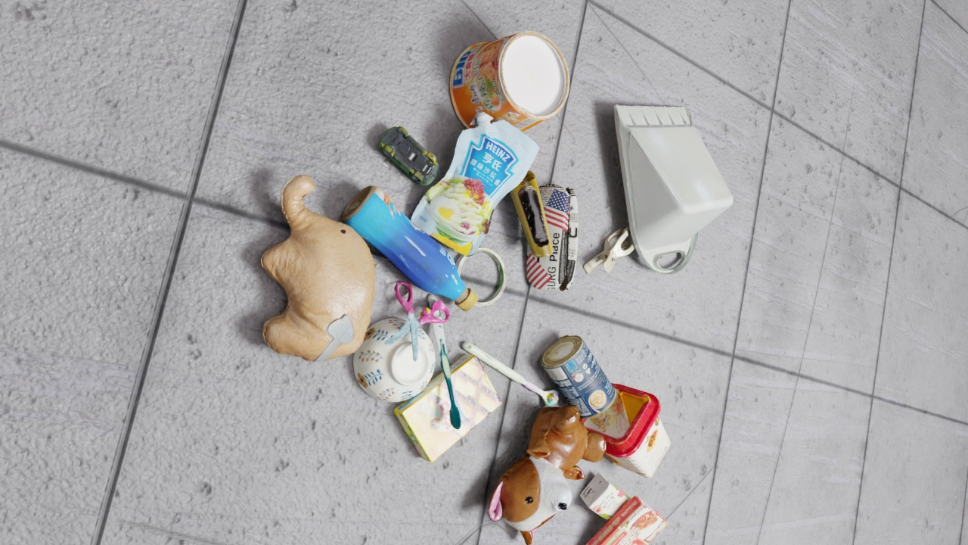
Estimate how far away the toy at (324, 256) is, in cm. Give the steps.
Edges: (307, 175), (306, 360)
Real span: about 22.8 cm
Span in the image = sqrt((307 - 306)^2 + (360 - 175)^2) = 185 px
Focal length: about 690 px
Depth = focal length * real span / span in the image = 690 * 22.8 / 185 = 85.0 cm
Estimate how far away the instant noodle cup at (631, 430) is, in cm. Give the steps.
Edges: (584, 419), (652, 476)
Real span: about 14.3 cm
Span in the image = sqrt((652 - 584)^2 + (476 - 419)^2) = 89 px
Depth = focal length * real span / span in the image = 690 * 14.3 / 89 = 110.9 cm
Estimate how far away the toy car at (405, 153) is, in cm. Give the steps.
Edges: (384, 133), (435, 180)
Real span: about 9.5 cm
Span in the image = sqrt((435 - 384)^2 + (180 - 133)^2) = 69 px
Depth = focal length * real span / span in the image = 690 * 9.5 / 69 = 95.0 cm
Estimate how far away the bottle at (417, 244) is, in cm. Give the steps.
Edges: (352, 198), (474, 305)
Real span: about 21.8 cm
Span in the image = sqrt((474 - 352)^2 + (305 - 198)^2) = 162 px
Depth = focal length * real span / span in the image = 690 * 21.8 / 162 = 92.9 cm
